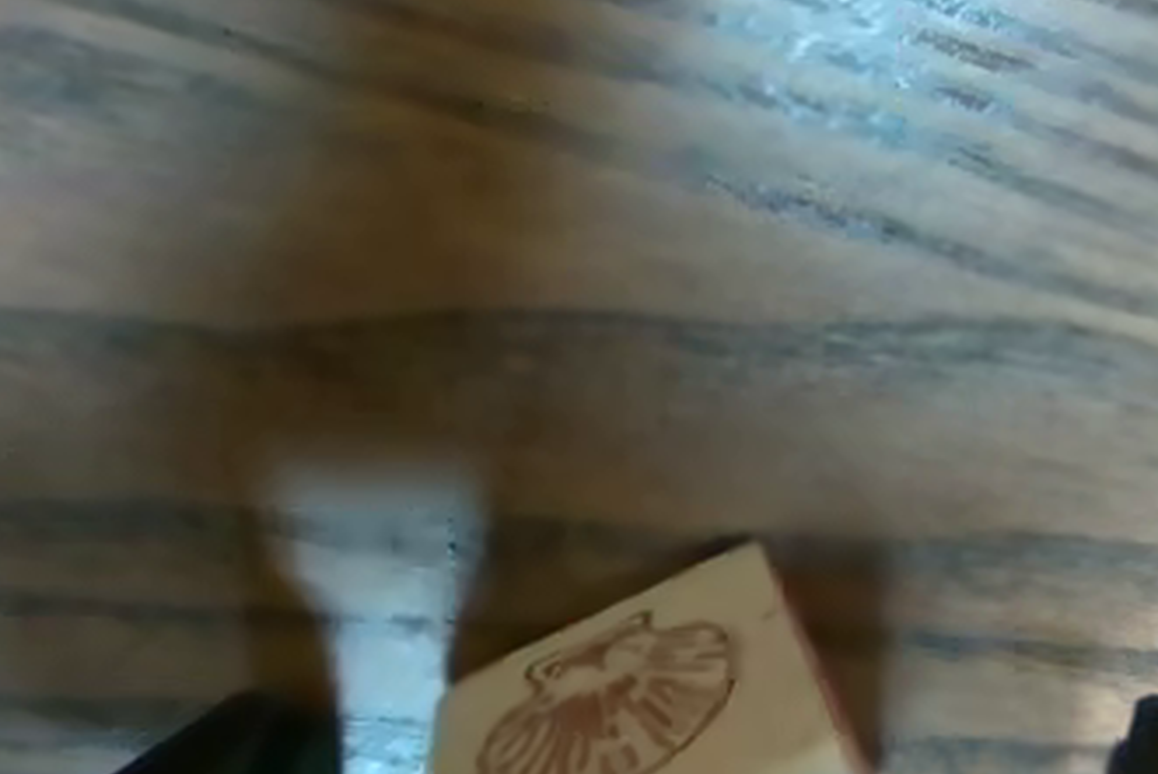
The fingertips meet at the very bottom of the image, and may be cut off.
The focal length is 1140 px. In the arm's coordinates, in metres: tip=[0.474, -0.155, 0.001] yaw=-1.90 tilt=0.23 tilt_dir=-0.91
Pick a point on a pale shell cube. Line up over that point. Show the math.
Pale shell cube: at (641, 744)
Where the gripper would land: (663, 761)
Offset right in the picture ≈ -0.004 m
Offset up in the picture ≈ 0.010 m
Picture right, in the arm's axes = (cos(yaw), sin(yaw)) = (cos(-1.90), sin(-1.90)) = (-0.323, -0.946)
Picture up, in the arm's axes = (-sin(yaw), cos(yaw)) = (0.946, -0.323)
Move = offset right × picture right + offset up × picture up = -0.004 × (-0.323, -0.946) + 0.010 × (0.946, -0.323) = (0.011, 0.001) m
Target = tip + move = (0.474, -0.155) + (0.011, 0.001) = (0.485, -0.154) m
Distance to move = √(0.011² + 0.001²) = 0.011 m
Lined up before the move (within 0.02 m)? 0.011 < 0.02, so yes
